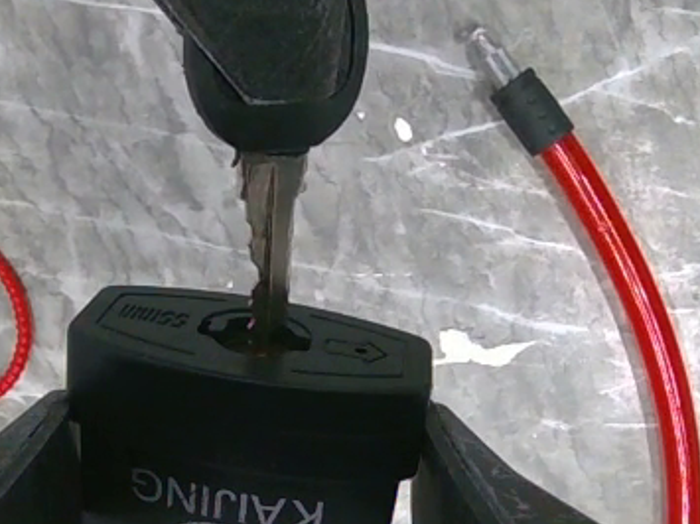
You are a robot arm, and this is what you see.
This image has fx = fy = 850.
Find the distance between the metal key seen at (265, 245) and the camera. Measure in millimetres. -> 130 mm
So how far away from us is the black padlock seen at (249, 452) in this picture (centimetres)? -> 12.5 cm
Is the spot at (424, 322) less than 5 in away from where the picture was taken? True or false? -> false
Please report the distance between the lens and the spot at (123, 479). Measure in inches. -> 5.2 in
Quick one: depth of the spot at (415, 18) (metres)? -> 0.299 m
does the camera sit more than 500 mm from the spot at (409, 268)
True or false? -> false
